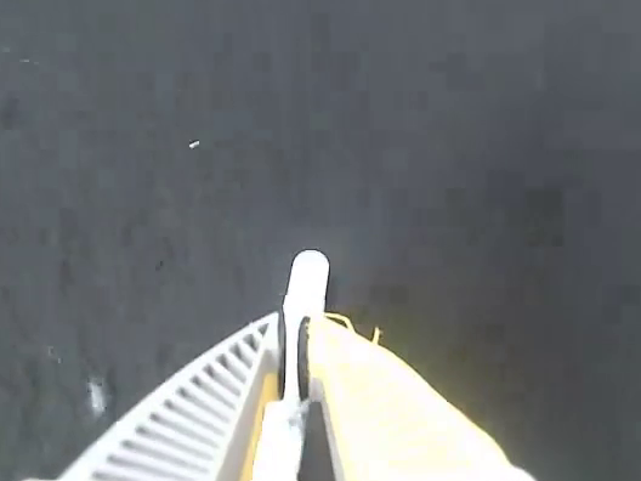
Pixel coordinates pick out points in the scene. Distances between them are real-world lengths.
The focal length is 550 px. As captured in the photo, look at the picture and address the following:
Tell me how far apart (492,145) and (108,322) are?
144 millimetres

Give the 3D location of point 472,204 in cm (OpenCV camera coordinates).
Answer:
(5.3, -1.3, 19.3)

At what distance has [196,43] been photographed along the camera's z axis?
0.669 feet

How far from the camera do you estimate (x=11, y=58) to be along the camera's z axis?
198 millimetres

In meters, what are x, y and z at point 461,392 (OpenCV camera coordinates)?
(0.045, 0.049, 0.179)

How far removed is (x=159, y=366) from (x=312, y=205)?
7.1 centimetres

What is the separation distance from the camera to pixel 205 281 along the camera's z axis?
0.179 m

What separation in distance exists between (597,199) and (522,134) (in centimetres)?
3.5

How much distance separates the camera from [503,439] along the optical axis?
17.6cm

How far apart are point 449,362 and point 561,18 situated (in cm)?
14.3

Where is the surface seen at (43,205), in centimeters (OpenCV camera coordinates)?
(-9.2, -1.2, 18.3)

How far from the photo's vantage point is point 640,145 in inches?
8.02

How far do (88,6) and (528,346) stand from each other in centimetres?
20.0

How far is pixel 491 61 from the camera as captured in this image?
0.687 feet

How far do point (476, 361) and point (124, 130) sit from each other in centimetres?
14.3

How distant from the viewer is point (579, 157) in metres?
0.201

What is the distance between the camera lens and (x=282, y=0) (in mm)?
212

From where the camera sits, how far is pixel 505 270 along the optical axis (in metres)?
0.188
